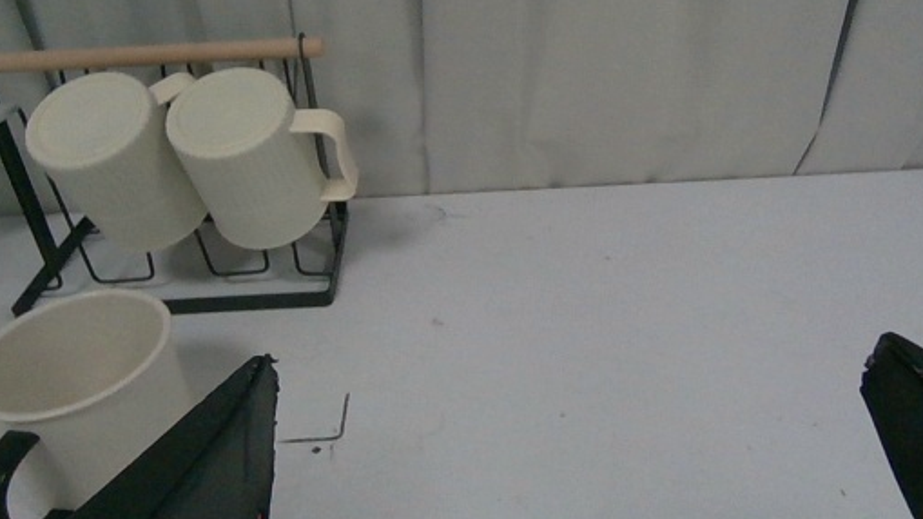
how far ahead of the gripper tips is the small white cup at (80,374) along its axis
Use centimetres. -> 21.8
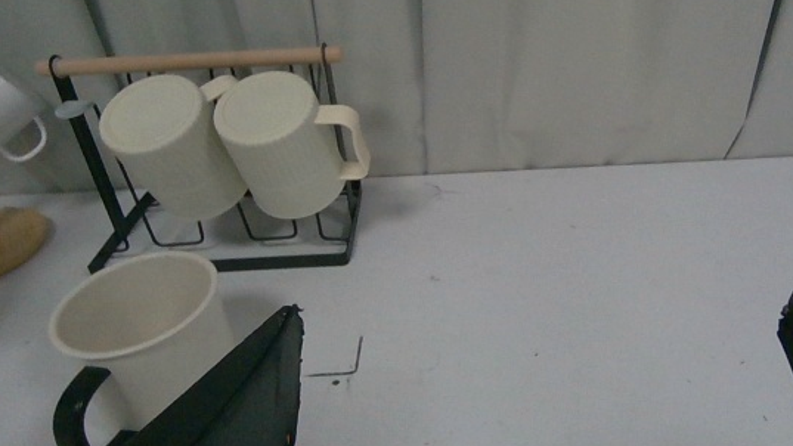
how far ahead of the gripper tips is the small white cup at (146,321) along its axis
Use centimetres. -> 21.9
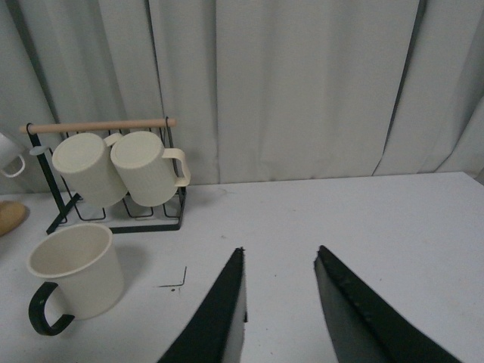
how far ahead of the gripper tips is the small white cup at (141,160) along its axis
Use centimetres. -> 30.4
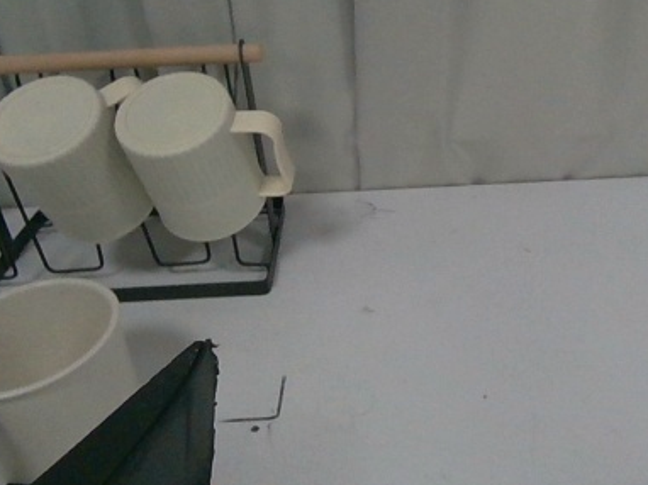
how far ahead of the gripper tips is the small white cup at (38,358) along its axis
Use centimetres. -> 21.8
